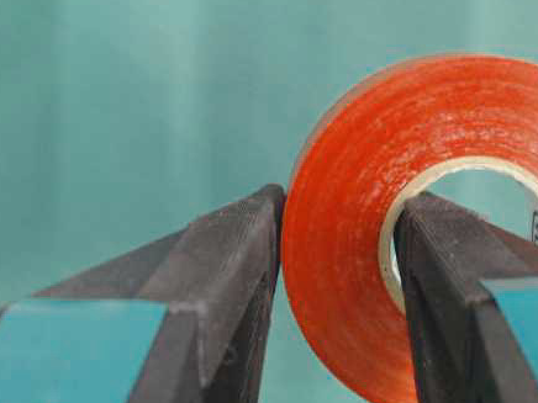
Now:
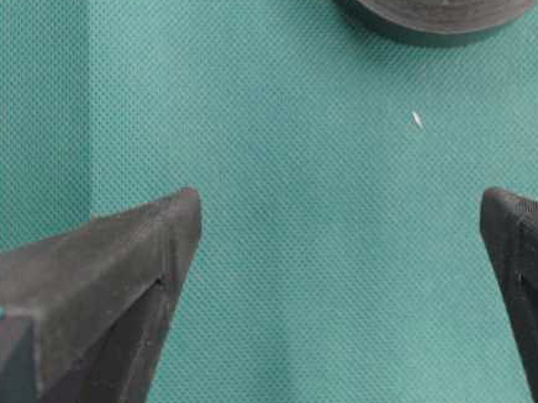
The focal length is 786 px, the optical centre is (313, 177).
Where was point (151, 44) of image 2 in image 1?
out of view
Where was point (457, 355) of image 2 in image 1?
hidden
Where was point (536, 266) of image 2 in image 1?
on the gripper
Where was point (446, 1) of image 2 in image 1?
out of view
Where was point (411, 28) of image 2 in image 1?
out of view
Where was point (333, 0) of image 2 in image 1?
out of view
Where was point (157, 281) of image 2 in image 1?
on the gripper
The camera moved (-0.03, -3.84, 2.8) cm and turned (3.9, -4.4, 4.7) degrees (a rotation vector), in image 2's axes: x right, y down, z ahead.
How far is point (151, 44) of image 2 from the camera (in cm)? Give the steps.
In image 1: out of view, so can't triangulate
Depth ≈ 21.1 cm
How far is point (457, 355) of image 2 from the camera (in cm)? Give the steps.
In image 1: hidden, so can't triangulate
Depth ≈ 20.9 cm
